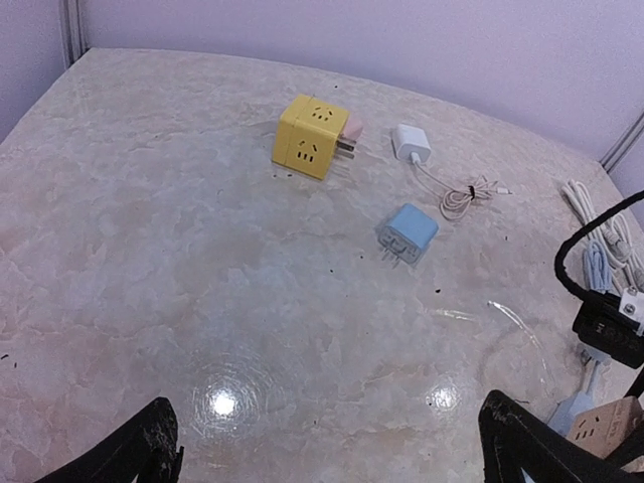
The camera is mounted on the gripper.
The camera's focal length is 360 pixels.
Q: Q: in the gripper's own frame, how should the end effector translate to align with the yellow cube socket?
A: 1.0 cm left / 4.4 cm up
